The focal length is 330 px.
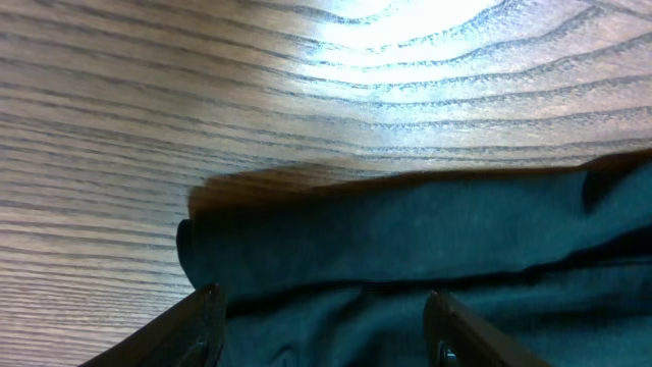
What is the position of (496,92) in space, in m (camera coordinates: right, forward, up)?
(0.070, 0.135, 0.038)

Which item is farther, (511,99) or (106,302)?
(106,302)

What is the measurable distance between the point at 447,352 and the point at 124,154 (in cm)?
13.4

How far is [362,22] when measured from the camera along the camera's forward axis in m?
0.120

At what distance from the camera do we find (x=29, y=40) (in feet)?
0.370

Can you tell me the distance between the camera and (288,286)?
144 mm

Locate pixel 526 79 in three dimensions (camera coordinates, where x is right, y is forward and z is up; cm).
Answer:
(8.1, 13.4, 4.3)

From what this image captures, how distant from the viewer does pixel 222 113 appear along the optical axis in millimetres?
129

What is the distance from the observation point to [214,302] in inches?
3.59

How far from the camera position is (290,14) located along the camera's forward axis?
117 mm

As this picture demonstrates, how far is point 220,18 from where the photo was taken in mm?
115

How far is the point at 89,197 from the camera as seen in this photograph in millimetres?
138

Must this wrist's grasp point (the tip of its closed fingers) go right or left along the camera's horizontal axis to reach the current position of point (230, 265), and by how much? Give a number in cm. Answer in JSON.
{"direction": "left", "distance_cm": 3.8}

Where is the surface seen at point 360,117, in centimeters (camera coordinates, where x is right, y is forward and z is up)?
(1.3, 13.5, 2.7)

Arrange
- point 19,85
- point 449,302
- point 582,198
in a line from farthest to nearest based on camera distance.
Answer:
point 582,198, point 19,85, point 449,302

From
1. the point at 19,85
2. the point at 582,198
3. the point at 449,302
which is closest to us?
the point at 449,302

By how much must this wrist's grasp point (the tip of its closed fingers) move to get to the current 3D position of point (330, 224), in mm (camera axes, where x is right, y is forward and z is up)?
(2, 42, 17)

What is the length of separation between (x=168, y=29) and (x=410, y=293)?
14.6cm

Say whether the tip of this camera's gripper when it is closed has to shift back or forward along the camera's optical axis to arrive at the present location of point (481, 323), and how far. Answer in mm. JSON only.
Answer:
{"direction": "back", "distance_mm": 25}

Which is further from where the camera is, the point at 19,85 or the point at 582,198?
the point at 582,198

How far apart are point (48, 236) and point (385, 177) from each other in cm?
15.1

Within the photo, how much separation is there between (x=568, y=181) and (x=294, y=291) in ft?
0.430

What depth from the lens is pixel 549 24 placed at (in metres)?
0.126

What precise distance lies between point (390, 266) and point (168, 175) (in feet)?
0.334

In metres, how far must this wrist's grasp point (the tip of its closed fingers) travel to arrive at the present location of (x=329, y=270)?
0.047

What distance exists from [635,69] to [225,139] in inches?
6.76

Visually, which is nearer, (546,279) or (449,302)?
(449,302)
